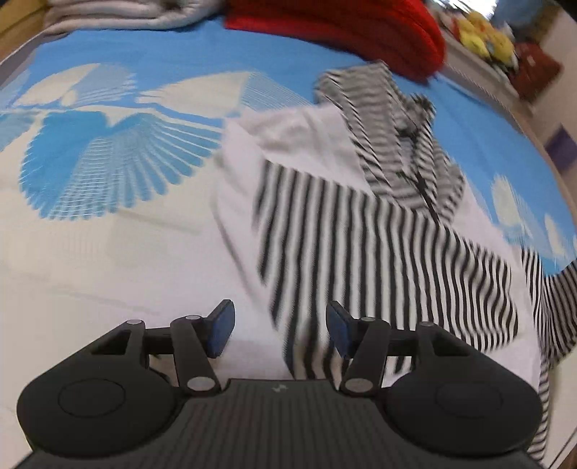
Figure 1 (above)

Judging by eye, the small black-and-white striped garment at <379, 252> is 25 cm from the camera.
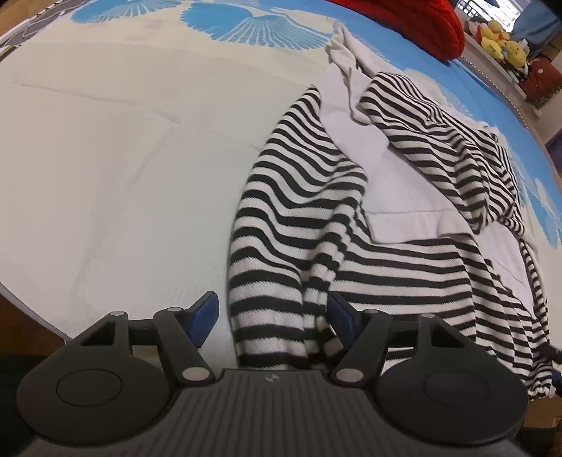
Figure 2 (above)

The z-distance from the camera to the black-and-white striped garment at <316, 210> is 21 cm.
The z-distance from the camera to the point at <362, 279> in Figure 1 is 23 cm.
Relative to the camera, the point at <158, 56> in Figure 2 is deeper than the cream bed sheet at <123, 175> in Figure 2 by 7 cm.
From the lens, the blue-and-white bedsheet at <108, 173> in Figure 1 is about 22 cm away.
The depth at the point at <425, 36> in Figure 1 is 42 cm.
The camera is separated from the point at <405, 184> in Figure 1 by 30 cm.
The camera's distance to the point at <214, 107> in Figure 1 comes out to 30 cm.
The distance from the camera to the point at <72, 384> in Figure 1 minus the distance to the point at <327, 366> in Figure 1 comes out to -14 cm.
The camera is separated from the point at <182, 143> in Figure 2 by 21 cm.
